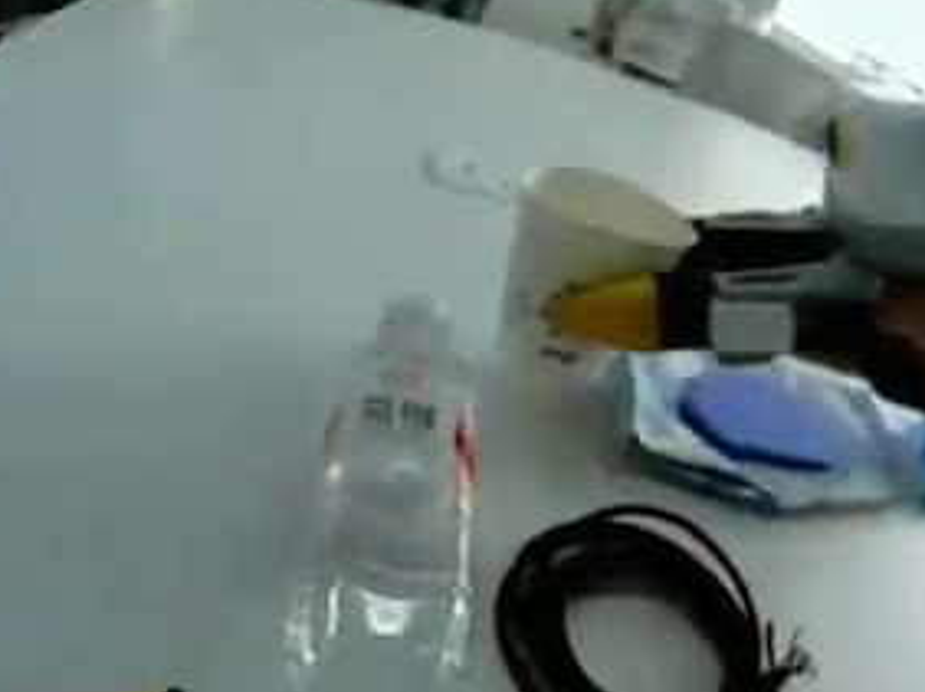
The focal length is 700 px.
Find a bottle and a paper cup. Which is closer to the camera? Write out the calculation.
Bottle: pixel (385, 526), depth ≈ 19.3 cm
Paper cup: pixel (588, 227), depth ≈ 26.4 cm
Depths: 19.3 < 26.4
Closer: bottle
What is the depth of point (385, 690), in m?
0.198
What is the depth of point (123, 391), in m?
0.247
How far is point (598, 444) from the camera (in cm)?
33.4
